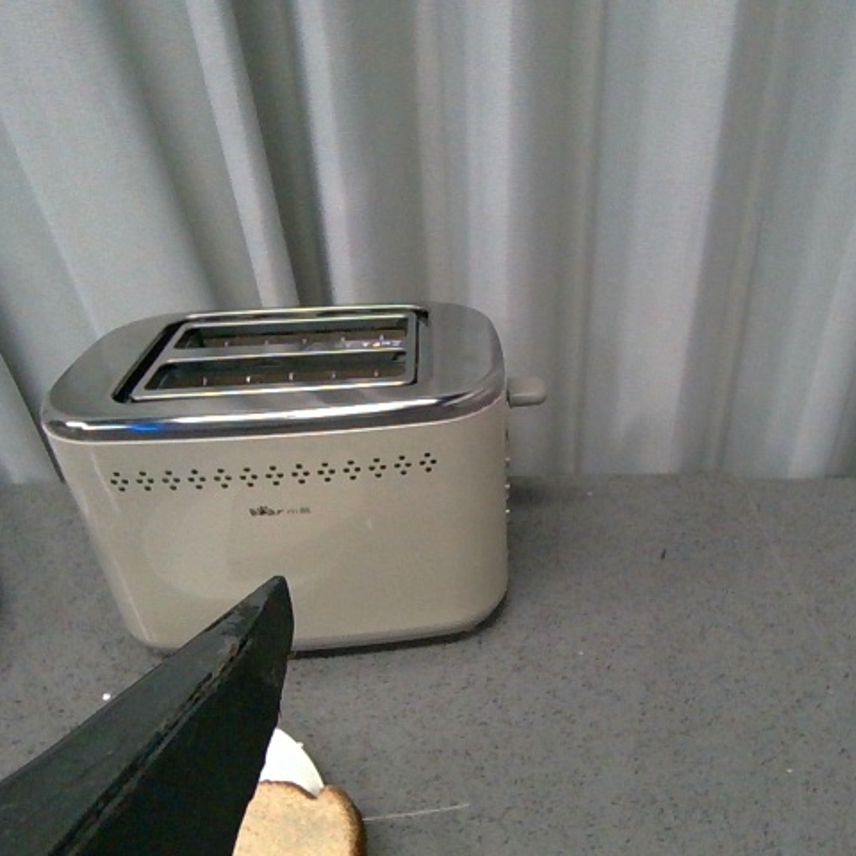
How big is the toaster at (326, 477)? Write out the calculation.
Real size ≈ 23.3 cm
Edges: (69, 489), (506, 469)
Apparent size = √((506 − 69)² + (489 − 469)²) = 437 px
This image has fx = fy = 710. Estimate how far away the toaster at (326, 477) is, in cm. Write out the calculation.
Depth = focal length × real size ÷ apparent size = 710 × 23.3 ÷ 437 = 37.9 cm
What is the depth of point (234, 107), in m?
0.486
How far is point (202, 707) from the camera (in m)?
0.075
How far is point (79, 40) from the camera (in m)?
0.451
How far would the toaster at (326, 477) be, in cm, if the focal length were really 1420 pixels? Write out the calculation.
Depth = focal length × real size ÷ apparent size = 1420 × 23.3 ÷ 437 = 75.7 cm
